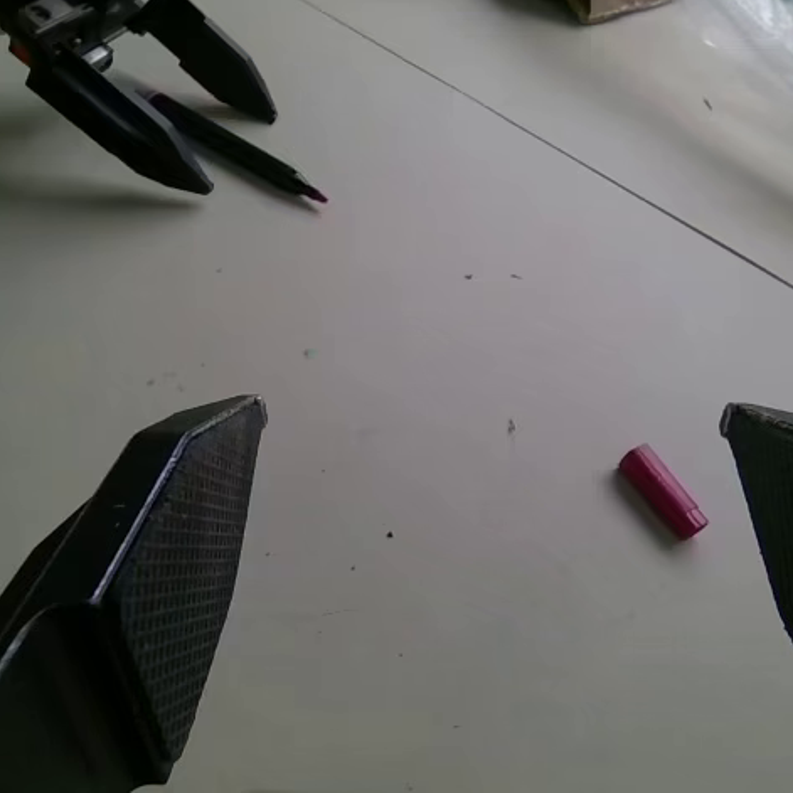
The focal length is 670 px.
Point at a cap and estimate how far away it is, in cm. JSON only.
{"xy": [662, 492], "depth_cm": 21.1}
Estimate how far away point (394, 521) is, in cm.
19.8
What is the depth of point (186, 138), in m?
0.310
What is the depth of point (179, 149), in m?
0.265
